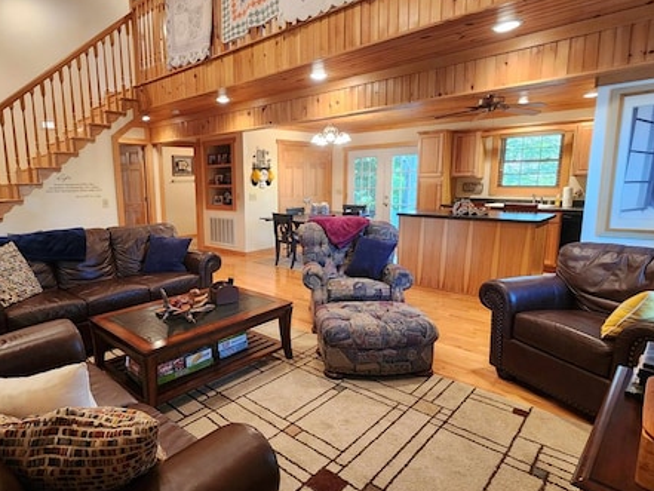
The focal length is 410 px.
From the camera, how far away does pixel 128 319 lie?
2.44m

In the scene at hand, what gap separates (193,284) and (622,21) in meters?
3.75

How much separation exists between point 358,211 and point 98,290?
451cm

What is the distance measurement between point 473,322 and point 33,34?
255 inches

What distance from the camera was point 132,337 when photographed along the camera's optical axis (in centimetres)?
218

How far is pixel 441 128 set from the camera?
7282mm

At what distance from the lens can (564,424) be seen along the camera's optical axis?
239 cm

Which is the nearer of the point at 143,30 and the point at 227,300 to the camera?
the point at 227,300

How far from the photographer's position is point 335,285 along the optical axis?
10.8 feet

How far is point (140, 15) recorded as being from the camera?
16.3 ft

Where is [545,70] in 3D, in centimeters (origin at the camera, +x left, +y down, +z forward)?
(-166, -137, 346)

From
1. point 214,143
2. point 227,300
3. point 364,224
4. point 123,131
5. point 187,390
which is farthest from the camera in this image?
point 214,143

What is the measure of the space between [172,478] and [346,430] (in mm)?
1409

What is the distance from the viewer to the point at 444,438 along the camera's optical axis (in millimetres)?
2197

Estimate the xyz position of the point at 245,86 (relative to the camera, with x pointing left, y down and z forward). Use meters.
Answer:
(0.86, -1.64, 4.11)

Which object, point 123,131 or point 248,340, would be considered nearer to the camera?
point 248,340

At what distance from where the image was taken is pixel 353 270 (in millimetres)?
3601

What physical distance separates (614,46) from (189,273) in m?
3.76

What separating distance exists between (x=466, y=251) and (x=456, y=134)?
3155 millimetres

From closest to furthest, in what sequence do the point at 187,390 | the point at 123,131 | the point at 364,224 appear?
the point at 187,390 → the point at 364,224 → the point at 123,131

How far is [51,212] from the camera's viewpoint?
485 centimetres

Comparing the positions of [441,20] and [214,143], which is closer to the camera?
[441,20]

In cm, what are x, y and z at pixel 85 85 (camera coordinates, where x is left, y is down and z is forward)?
(340, -225, 527)
